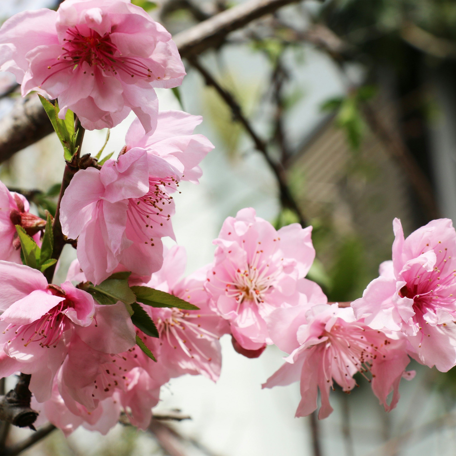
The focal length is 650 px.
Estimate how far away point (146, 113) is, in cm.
16.4
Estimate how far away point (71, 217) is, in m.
0.16
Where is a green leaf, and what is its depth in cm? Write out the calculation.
Position in the image: (161, 299)
Endpoints: (131, 290), (199, 309)
Span in pixels = √((199 − 131)² + (309 − 290)²) = 71 px
Actual span ≈ 1.8 cm
Distance = focal length × actual span / span in pixels = 650 × 1.8 / 71 = 16.5 cm
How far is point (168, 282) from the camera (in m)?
0.20
